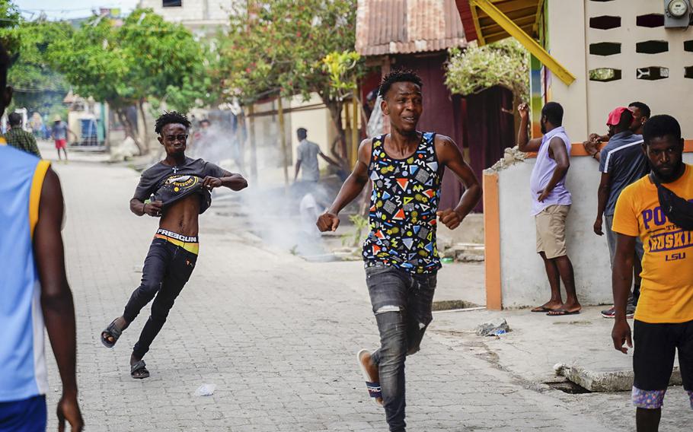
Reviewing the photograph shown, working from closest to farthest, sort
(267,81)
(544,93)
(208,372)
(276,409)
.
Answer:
(276,409)
(208,372)
(544,93)
(267,81)

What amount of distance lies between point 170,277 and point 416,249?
8.55 ft

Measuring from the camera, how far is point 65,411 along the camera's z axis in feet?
9.82

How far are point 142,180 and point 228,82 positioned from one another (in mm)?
14846

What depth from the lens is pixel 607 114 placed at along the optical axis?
360 inches

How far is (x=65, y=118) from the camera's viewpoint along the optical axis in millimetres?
70625

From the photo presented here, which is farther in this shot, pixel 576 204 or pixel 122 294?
pixel 122 294

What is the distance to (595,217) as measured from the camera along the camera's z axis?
9203 millimetres

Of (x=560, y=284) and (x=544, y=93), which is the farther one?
(x=544, y=93)

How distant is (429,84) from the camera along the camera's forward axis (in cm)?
1652

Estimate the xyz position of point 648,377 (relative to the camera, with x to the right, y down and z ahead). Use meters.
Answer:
(1.37, 0.74, 4.41)

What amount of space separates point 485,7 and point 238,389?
4.41m

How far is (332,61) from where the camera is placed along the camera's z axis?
17.0 m

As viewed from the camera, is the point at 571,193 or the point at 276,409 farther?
the point at 571,193

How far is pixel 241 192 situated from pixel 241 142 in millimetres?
2246

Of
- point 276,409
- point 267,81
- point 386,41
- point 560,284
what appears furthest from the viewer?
point 267,81

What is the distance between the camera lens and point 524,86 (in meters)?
13.2

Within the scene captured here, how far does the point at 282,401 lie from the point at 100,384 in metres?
1.42

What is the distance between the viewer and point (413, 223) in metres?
4.86

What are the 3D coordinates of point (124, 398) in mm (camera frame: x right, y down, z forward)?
(-1441, 1189, 6289)

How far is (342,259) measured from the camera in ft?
47.5

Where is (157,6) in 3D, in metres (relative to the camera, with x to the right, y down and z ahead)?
(-10.07, -11.17, 51.56)

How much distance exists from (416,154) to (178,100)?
28.2 meters
